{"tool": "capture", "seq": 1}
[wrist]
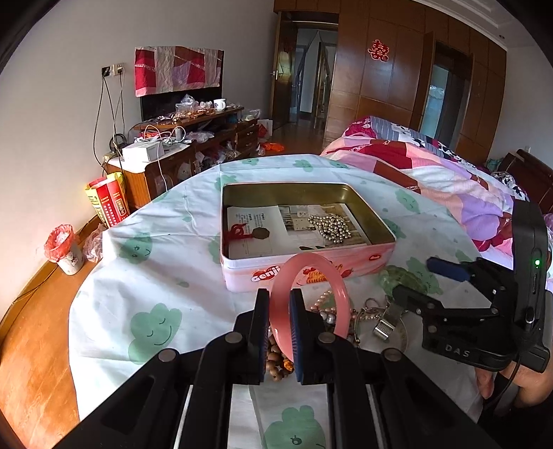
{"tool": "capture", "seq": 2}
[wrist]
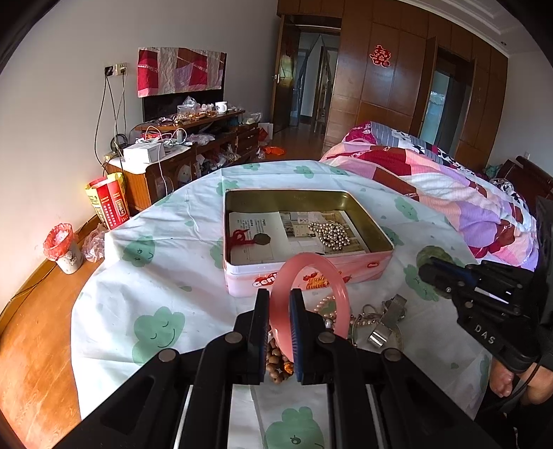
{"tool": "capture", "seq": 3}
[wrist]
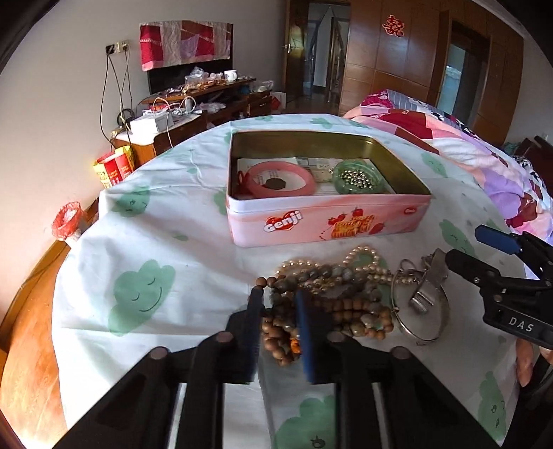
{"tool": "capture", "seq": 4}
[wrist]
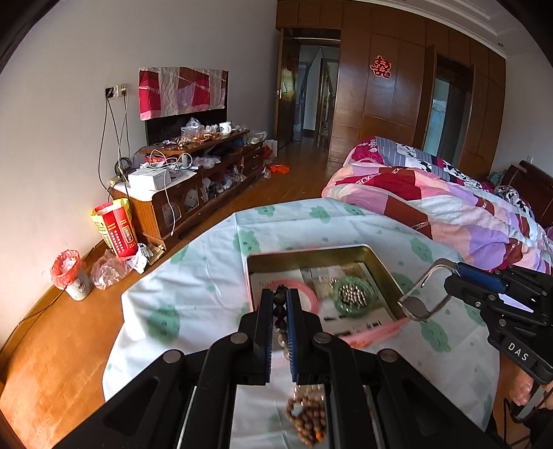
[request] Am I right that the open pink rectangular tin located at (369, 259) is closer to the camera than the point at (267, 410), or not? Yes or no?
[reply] No.
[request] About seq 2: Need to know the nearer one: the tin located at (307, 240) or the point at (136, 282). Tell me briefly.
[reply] The point at (136, 282), it seems.
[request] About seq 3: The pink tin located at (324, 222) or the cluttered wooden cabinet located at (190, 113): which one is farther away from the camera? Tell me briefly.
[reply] The cluttered wooden cabinet.
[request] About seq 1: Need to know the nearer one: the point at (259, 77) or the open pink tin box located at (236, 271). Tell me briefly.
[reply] Should be the open pink tin box located at (236, 271).
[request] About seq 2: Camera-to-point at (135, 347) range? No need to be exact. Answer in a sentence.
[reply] The camera is 13 centimeters from the point at (135, 347).
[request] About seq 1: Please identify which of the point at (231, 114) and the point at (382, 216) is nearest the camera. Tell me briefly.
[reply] Going with the point at (382, 216).
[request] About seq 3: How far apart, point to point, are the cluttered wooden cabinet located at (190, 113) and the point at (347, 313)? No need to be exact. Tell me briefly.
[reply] Roughly 136 centimeters.
